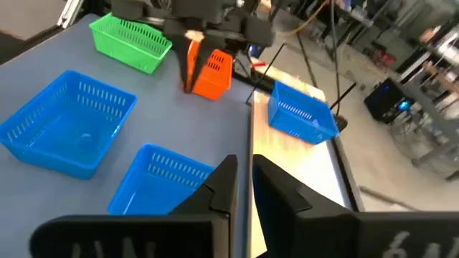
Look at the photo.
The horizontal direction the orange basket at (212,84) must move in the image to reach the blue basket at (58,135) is left.
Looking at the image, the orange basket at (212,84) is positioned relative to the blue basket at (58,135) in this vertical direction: up.
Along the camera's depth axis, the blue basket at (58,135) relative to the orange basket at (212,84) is closer.
